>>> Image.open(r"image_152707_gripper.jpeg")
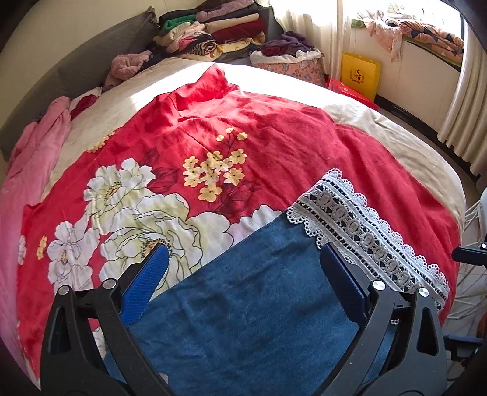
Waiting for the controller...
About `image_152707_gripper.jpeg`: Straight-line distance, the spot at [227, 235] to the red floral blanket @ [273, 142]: 13.6 cm.
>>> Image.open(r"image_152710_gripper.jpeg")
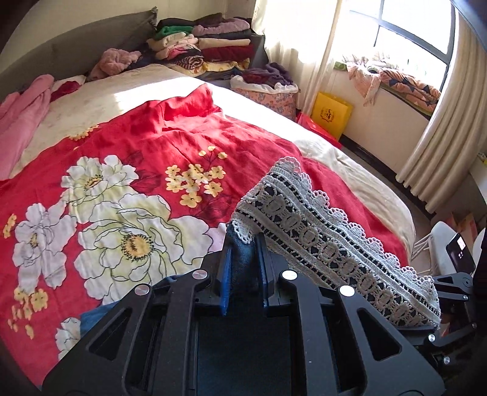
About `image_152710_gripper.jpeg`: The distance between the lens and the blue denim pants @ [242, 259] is 10.6 cm.
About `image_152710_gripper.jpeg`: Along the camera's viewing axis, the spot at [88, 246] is 16.7 cm out.
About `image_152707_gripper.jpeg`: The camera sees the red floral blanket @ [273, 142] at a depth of 24.3 cm.
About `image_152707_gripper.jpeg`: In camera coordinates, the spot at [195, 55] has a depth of 113.0 cm.
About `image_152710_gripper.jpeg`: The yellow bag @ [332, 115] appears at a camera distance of 127.8 cm.
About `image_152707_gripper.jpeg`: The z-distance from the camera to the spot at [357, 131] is 24.6 cm.
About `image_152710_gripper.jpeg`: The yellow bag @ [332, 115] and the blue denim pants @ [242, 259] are 152.7 cm apart.
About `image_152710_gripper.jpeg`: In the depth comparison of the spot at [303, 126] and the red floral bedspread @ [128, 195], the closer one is the red floral bedspread @ [128, 195].
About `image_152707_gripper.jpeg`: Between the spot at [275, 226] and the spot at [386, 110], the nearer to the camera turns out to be the spot at [275, 226].
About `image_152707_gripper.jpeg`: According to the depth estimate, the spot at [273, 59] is 108.4 cm from the camera.
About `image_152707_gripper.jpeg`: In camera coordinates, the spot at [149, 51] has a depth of 110.0 cm.
